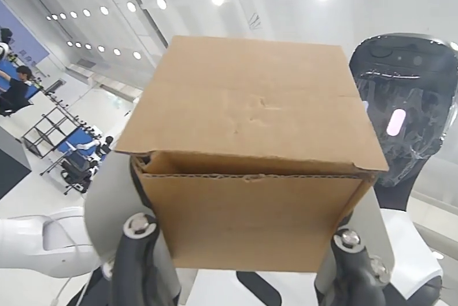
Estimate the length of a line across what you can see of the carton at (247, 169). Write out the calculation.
Physical span ≈ 10.8 cm
Opposite edges: (244, 270), (253, 40)
Span in the image = sqrt((253 - 244)^2 + (270 - 40)^2) = 230 px
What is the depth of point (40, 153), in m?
5.881
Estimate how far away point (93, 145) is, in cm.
638.9
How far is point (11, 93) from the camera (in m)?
4.493
